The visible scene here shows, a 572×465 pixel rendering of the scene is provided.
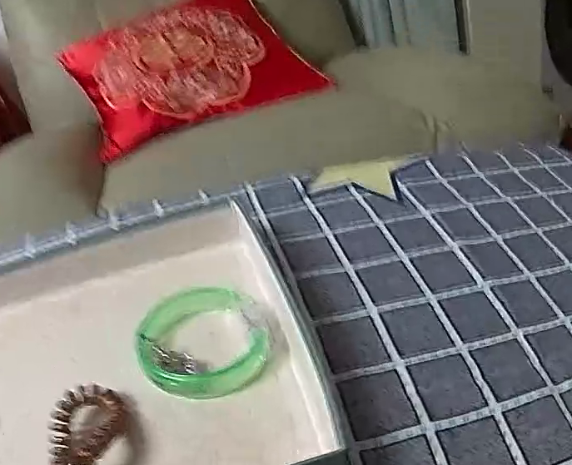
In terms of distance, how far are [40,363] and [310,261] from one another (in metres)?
0.186

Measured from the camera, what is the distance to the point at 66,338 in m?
0.296

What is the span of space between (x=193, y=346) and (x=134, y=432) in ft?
0.206

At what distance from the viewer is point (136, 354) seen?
26.0cm

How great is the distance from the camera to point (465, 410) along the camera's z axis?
0.764 feet

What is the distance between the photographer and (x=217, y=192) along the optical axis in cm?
43.7

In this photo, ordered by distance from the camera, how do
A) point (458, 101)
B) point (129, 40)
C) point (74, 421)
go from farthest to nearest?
1. point (129, 40)
2. point (458, 101)
3. point (74, 421)

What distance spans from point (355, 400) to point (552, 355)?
0.397 feet

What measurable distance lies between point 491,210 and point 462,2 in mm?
883

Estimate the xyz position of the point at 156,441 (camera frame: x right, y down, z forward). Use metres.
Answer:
(-0.061, 0.101, 0.227)

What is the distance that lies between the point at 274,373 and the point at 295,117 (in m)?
0.569

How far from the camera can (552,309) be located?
28.7cm

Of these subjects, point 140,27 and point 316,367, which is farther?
point 140,27

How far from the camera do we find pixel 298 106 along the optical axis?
81.0cm

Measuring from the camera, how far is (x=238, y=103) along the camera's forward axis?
829mm

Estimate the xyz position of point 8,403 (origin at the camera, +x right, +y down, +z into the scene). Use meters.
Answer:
(-0.159, 0.095, 0.253)

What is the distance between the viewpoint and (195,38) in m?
0.900

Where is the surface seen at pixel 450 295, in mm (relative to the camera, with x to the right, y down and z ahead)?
(102, 33, 304)

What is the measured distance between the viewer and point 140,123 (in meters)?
0.810

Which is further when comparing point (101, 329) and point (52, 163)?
point (52, 163)

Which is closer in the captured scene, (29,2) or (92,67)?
(92,67)

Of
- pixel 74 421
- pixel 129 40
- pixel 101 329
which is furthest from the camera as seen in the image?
pixel 129 40

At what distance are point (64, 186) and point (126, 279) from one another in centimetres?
41.0
